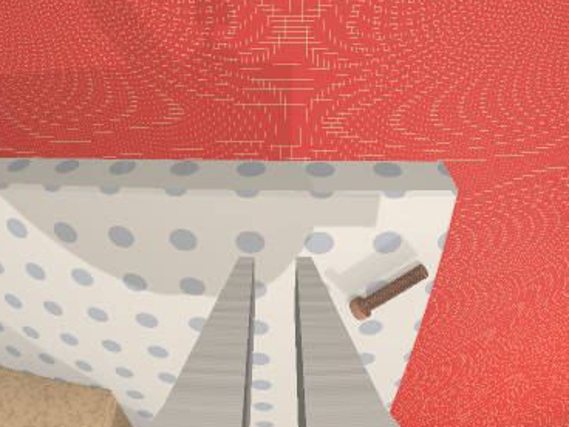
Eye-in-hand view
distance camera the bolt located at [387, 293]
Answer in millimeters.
215 millimetres.
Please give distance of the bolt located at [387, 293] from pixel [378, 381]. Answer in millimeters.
100 millimetres.
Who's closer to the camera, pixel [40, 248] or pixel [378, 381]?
Pixel [40, 248].
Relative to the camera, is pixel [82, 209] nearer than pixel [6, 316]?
Yes.
